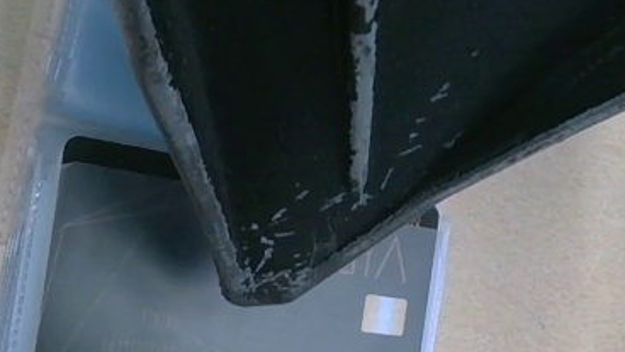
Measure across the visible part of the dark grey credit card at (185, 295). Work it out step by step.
Actual size ≈ 8.5 cm
Endpoints: (46, 276), (424, 329)
Size in the image = √((424 - 46)² + (329 - 276)²) = 382 px
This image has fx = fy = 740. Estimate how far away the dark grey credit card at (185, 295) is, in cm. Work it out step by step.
Depth = focal length × actual size / size in the image = 740 × 8.5 / 382 = 16.5 cm
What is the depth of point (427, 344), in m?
0.171
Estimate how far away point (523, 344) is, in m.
0.205
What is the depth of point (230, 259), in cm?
11.7
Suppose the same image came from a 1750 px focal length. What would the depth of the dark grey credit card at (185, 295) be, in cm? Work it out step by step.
Depth = focal length × actual size / size in the image = 1750 × 8.5 / 382 = 38.9 cm
